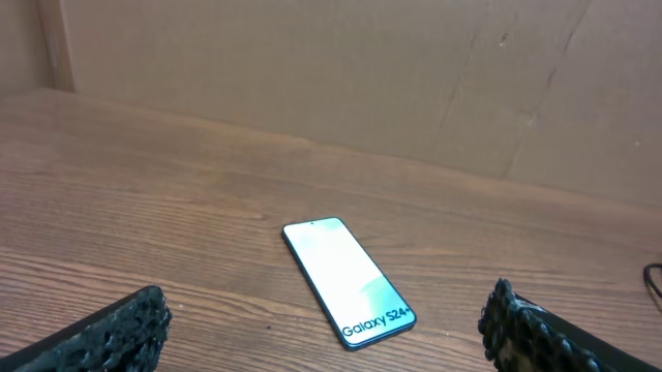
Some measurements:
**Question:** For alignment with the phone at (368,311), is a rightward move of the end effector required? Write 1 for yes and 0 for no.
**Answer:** 1

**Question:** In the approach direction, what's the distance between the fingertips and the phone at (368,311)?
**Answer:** Measured along the approach axis, the fingertips are short of the phone at (368,311) by 14.5 centimeters.

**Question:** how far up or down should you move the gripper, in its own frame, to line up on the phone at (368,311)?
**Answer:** In the gripper frame, the vertical correction needed to align with the phone at (368,311) is 15.6 centimeters down.

